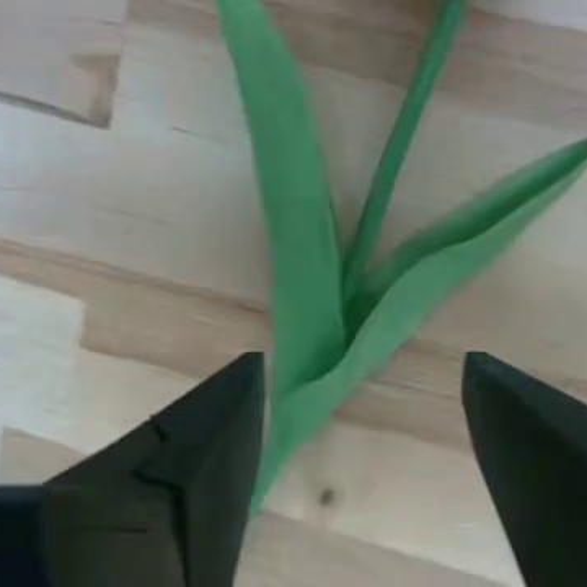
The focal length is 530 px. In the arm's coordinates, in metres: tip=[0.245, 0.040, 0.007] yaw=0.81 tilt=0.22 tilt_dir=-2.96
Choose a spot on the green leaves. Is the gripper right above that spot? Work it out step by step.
Green leaves: at (330, 279)
Spot straight below the gripper: (384, 347)
Gap right in the image ≈ -0.013 m
Gap up in the image ≈ 0.017 m
Image right, in the arm's axes = (cos(yaw), sin(yaw)) = (cos(0.81), sin(0.81)) = (0.689, 0.724)
Image up, in the arm's axes = (-sin(yaw), cos(yaw)) = (-0.724, 0.689)
Move = gap right · image right + gap up · image up = -0.013 · (0.689, 0.724) + 0.017 · (-0.724, 0.689) = (-0.021, 0.002) m
New position = tip + move = (0.245, 0.040) + (-0.021, 0.002) = (0.224, 0.042) m
Distance to move = √((-0.021)² + 0.002²) = 0.021 m
Lined up (within 0.02 m)? 0.021 ≥ 0.02, so no
